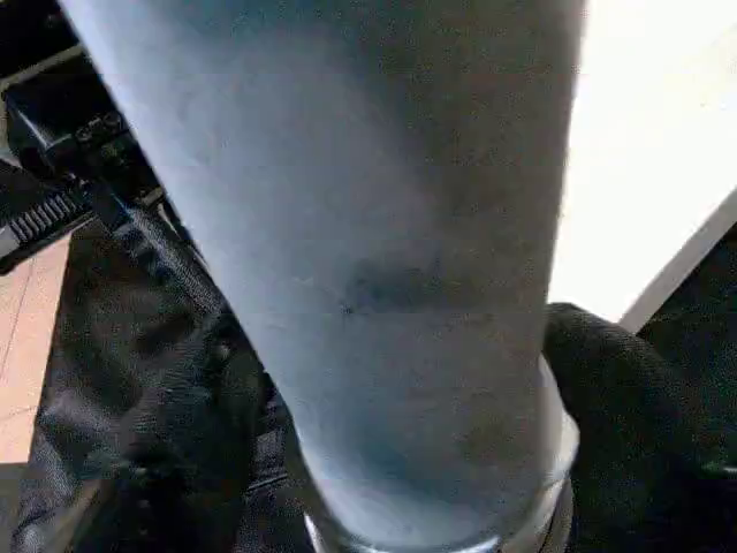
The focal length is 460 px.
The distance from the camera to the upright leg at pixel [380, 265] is 5 centimetres.
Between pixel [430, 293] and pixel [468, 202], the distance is 1 centimetre.
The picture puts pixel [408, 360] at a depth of 5 centimetres.
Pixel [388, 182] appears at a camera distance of 4 centimetres.
